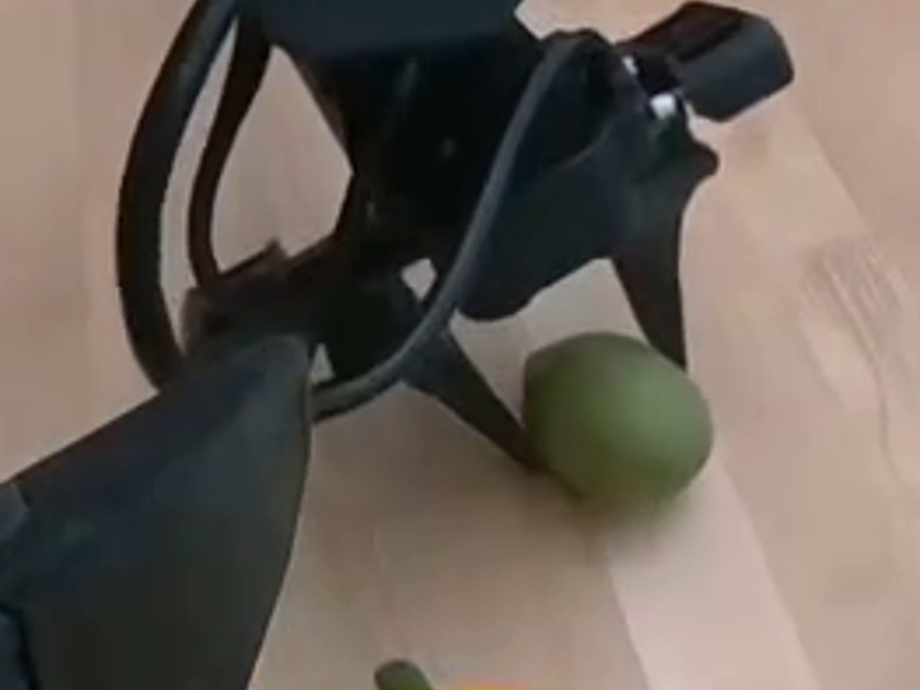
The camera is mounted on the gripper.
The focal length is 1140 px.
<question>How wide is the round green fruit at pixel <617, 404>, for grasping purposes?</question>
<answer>5.6 centimeters</answer>
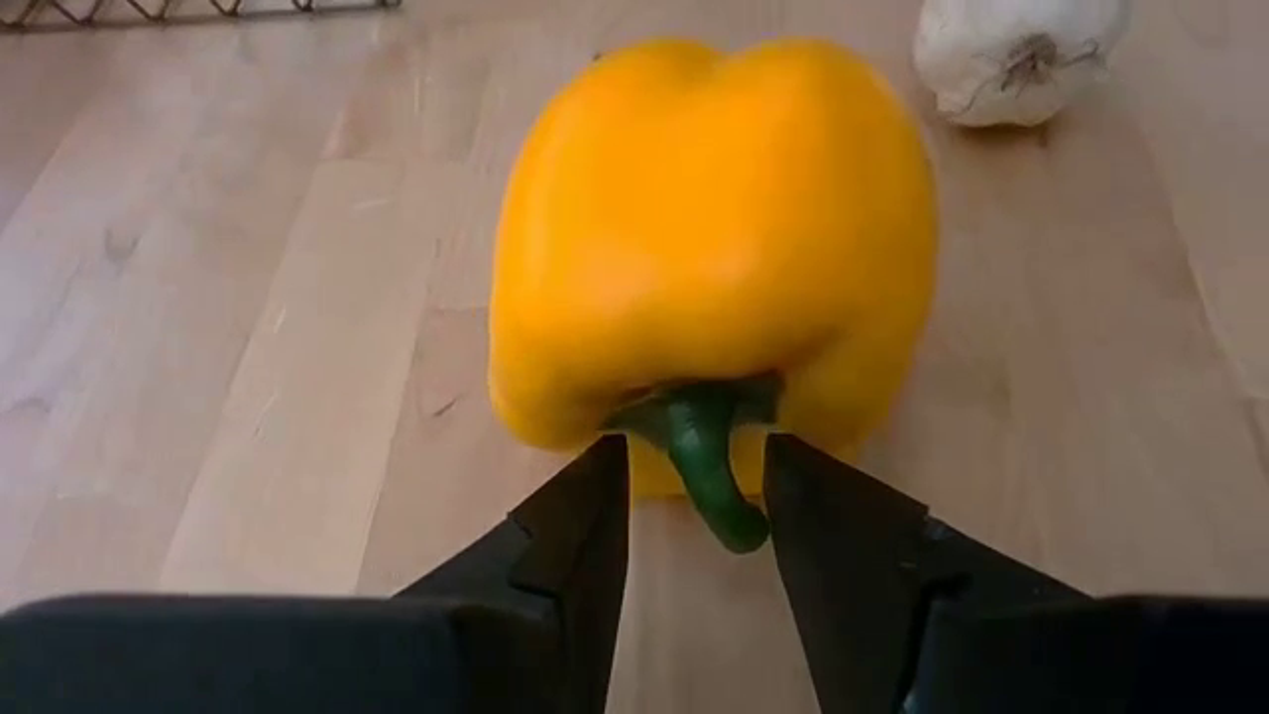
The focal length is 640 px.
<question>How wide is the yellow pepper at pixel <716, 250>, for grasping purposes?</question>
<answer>6.7 centimeters</answer>
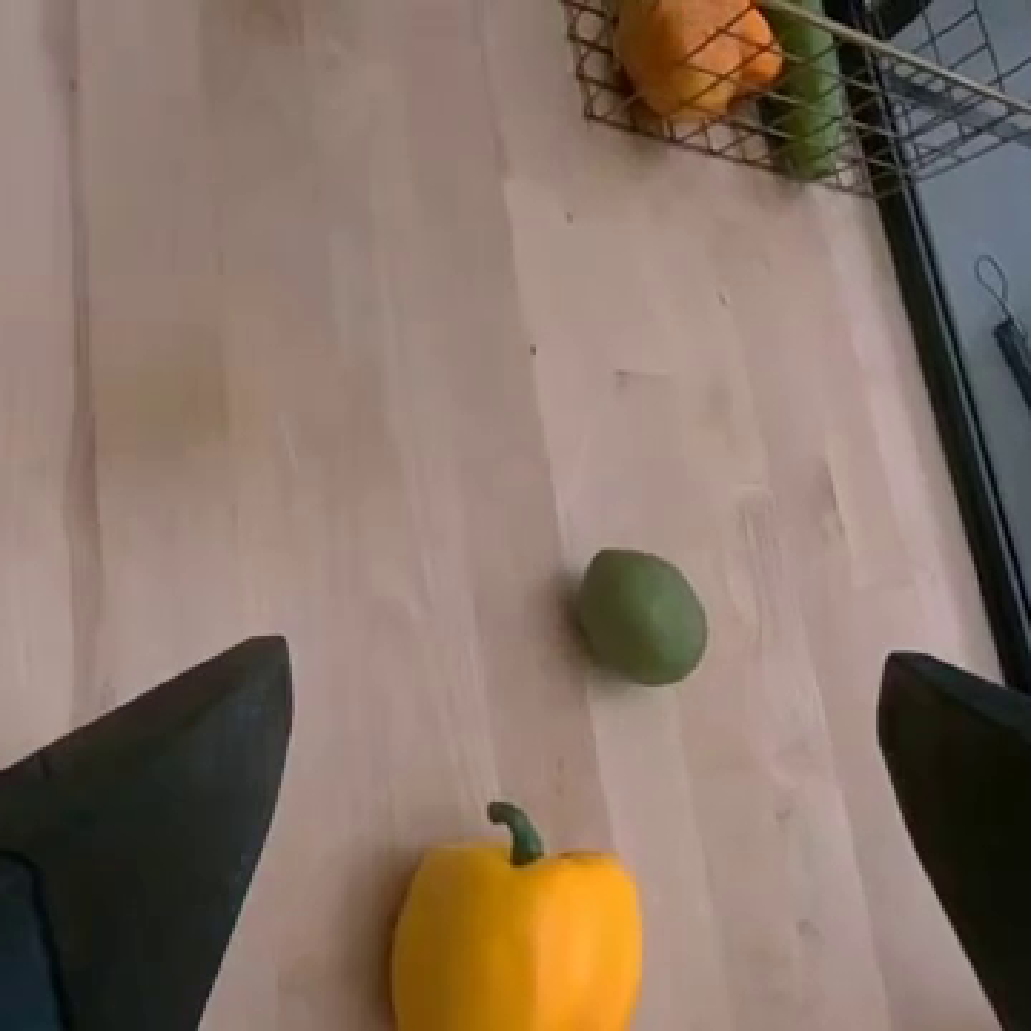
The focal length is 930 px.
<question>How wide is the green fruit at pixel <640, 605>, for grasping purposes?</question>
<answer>5.0 centimeters</answer>
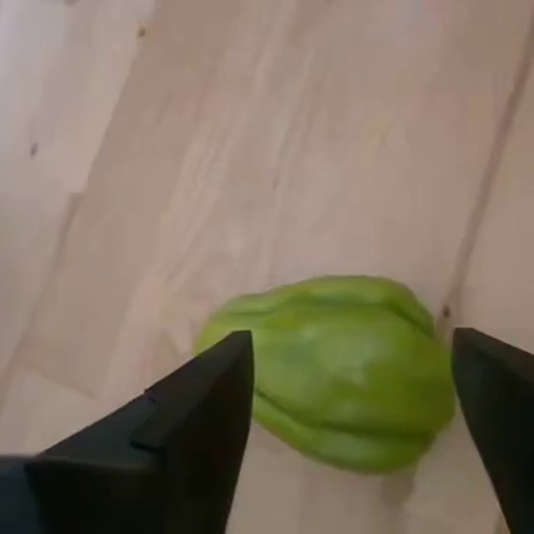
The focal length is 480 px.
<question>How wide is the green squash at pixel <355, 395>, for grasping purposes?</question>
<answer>7.0 centimeters</answer>
